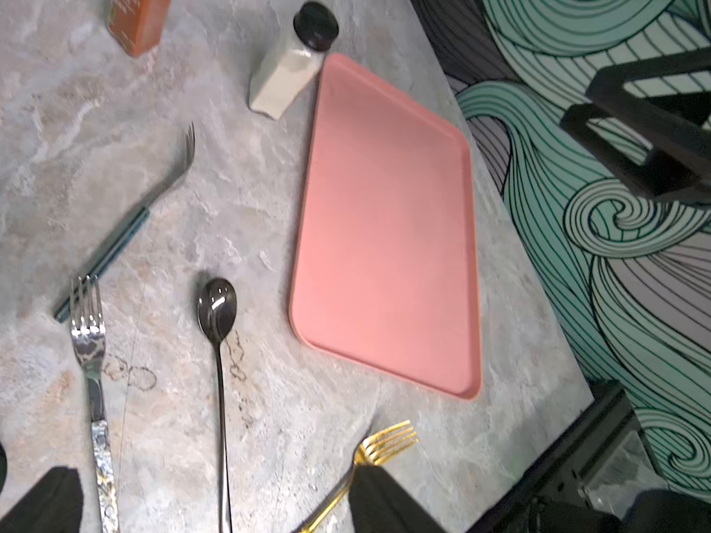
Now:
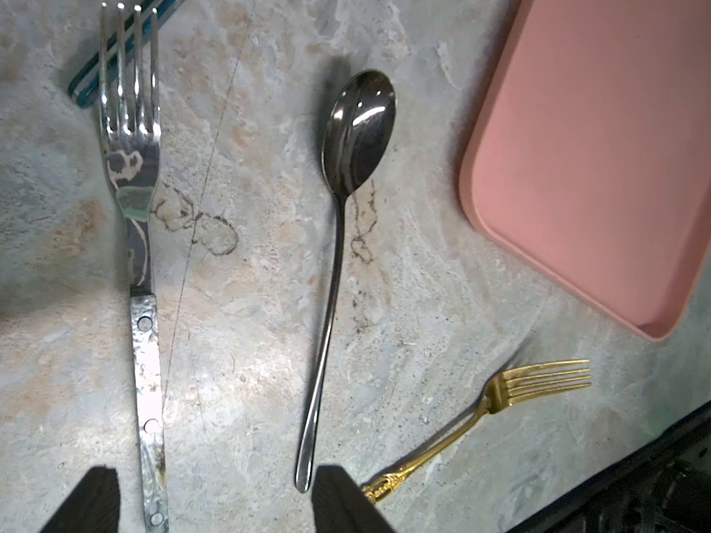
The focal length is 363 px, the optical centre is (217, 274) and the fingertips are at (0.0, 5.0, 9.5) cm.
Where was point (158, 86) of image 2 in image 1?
[102, 304]
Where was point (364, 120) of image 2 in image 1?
[216, 302]
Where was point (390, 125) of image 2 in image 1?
[234, 301]
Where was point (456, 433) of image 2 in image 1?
[340, 495]
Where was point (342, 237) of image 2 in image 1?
[221, 366]
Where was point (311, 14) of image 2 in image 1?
[182, 253]
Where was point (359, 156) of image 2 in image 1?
[219, 321]
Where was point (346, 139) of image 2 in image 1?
[210, 313]
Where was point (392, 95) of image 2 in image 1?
[230, 287]
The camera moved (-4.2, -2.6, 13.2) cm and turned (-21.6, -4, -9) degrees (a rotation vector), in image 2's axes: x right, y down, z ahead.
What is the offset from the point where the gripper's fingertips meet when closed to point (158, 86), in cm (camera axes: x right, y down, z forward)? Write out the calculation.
Match in image 1: (102, 304)
Lens distortion: small, but non-square pixels can throw off triangulation
Depth ≈ 15.4 cm
Right of the camera ≈ -2.5 cm
Down from the camera ≈ -7.5 cm
From the fingertips = (right, down, depth) − fingertips = (-2.5, -7.5, 15.4) − (0.0, 5.0, 9.5) = (-2.5, -12.5, 5.9) cm
Is that point where the fingertips would close? no
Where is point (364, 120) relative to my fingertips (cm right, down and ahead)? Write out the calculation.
Match in image 1: (216, 302)
Lens distortion: small
Corrected for the turn = (216, 302) rotated by (21.6, 4, 9) degrees = (249, 164)
Shift in x = 249 − 364 = -115 px
Pixels from centre = 249 − 217 = 32 px
Depth = (focal length × move right − pixels from centre × move ahead) ÷ shift = (363 × (-4.2) − 32 × 13.2) ÷ (-115) = (-1524.6 − 422.4) ÷ (-115) = -1947 ÷ (-115) = 16.9 cm
Right of the camera ≈ 6.9 cm
Down from the camera ≈ -6.8 cm
From the fingertips = (right, down, depth) − fingertips = (6.9, -6.8, 16.9) − (0.0, 5.0, 9.5) = (6.9, -11.8, 7.4) cm
Is that point where the fingertips would close? no
